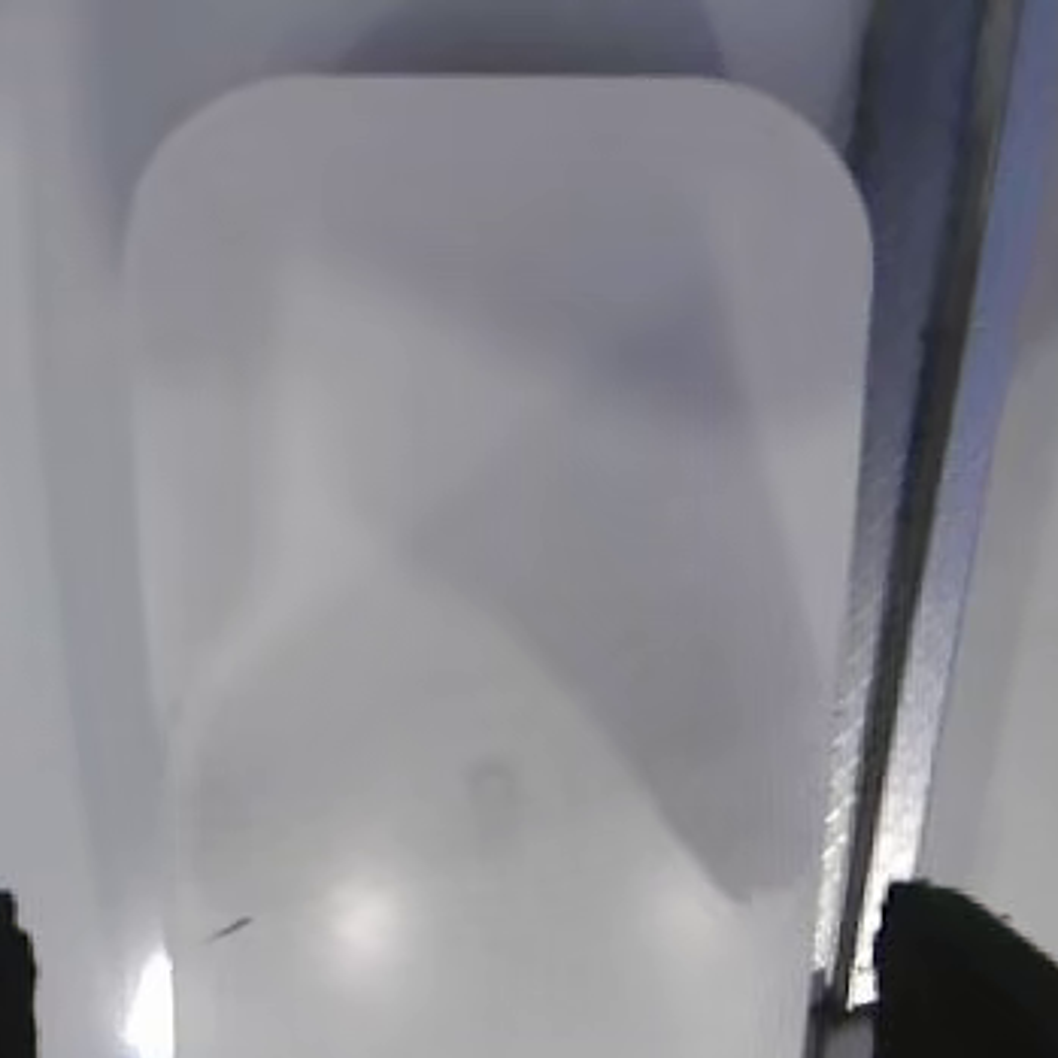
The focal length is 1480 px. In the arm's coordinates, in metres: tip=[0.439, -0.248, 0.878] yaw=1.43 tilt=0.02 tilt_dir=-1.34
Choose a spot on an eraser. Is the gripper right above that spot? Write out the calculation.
Eraser: pixel (501, 698)
Spot straight below the gripper: (447, 882)
Error right in the picture ≈ 0.005 m
Error up in the picture ≈ 0.018 m
Picture right, in the arm's axes = (cos(yaw), sin(yaw)) = (cos(1.43), sin(1.43)) = (0.140, 0.990)
Picture up, in the arm's axes = (-sin(yaw), cos(yaw)) = (-0.990, 0.140)
Move = error right × picture right + error up × picture up = 0.005 × (0.140, 0.990) + 0.018 × (-0.990, 0.140) = (-0.017, 0.007) m
Goal = tip + move = (0.439, -0.248) + (-0.017, 0.007) = (0.422, -0.241) m
Length of the move = √((-0.017)² + 0.007²) = 0.018 m
Lined up (within 0.02 m)? 0.018 < 0.02, so yes
